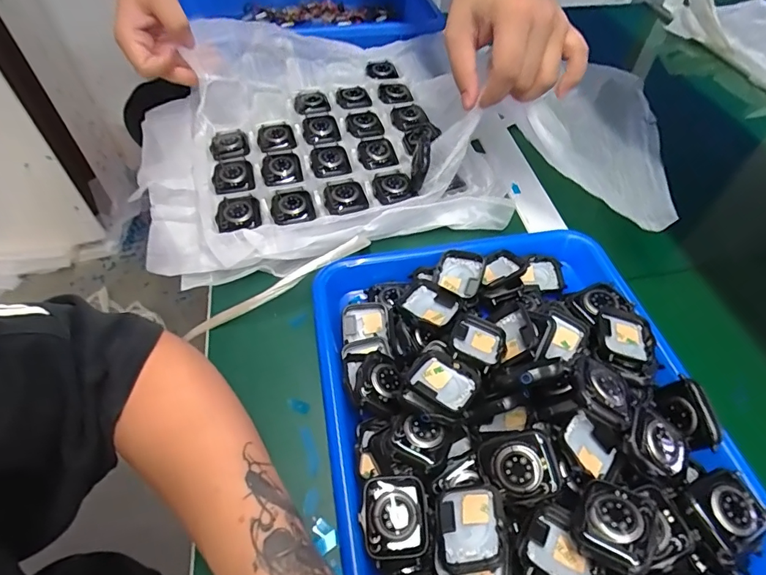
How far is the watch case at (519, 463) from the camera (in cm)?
26.0
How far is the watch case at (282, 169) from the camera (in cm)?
46.5
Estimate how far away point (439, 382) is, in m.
0.29
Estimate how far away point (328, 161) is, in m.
0.46
